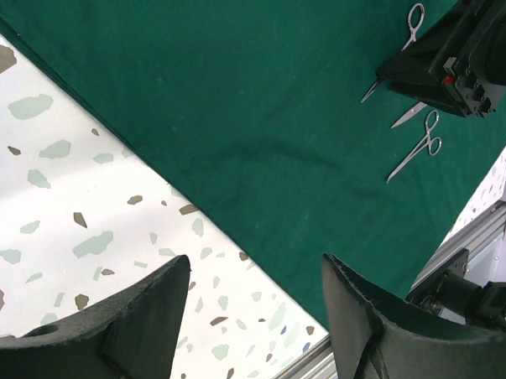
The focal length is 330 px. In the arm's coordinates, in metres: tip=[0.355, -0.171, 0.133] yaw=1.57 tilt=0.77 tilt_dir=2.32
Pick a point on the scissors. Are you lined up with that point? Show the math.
Scissors: pixel (428, 142)
Going straight down, the gripper lands at: (165, 191)
Error right in the picture ≈ 0.355 m
Error up in the picture ≈ 0.003 m
Picture right, in the arm's axes = (cos(yaw), sin(yaw)) = (cos(1.57), sin(1.57)) = (0.001, 1.000)
Picture up, in the arm's axes = (-sin(yaw), cos(yaw)) = (-1.000, 0.001)
Move = error right × picture right + error up × picture up = 0.355 × (0.001, 1.000) + 0.003 × (-1.000, 0.001) = (-0.003, 0.355) m
New position = tip + move = (0.355, -0.171) + (-0.003, 0.355) = (0.352, 0.184) m
Distance to move = √((-0.003)² + 0.355²) = 0.355 m
Lined up (within 0.02 m)? 0.355 ≥ 0.02, so no
